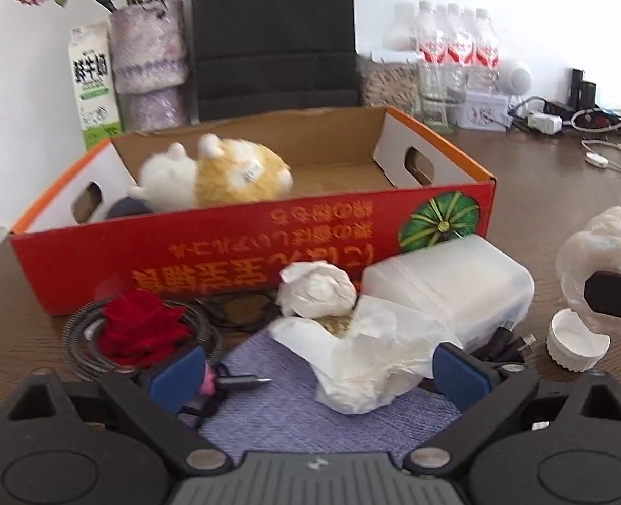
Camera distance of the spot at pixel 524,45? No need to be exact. 649 mm
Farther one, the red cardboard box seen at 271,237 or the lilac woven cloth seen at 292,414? the red cardboard box
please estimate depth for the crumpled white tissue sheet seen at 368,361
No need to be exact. 171 mm
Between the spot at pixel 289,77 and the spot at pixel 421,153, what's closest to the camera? the spot at pixel 421,153
